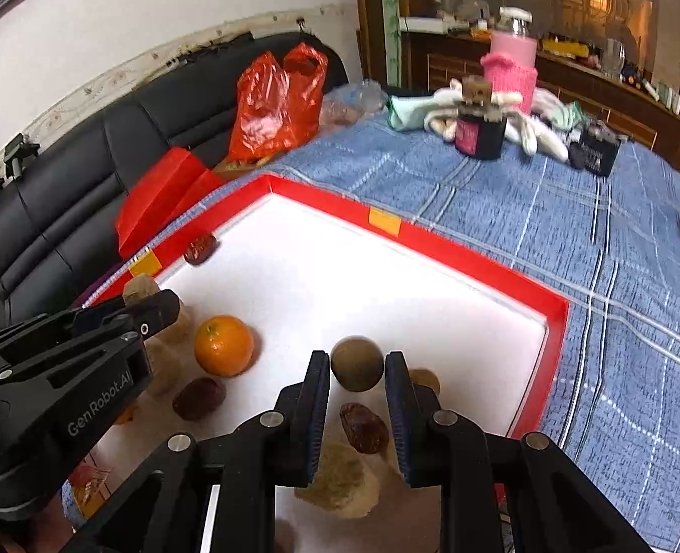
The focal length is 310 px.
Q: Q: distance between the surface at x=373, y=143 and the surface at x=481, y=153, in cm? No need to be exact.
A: 12 cm
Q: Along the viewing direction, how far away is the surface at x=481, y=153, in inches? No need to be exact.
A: 12 in
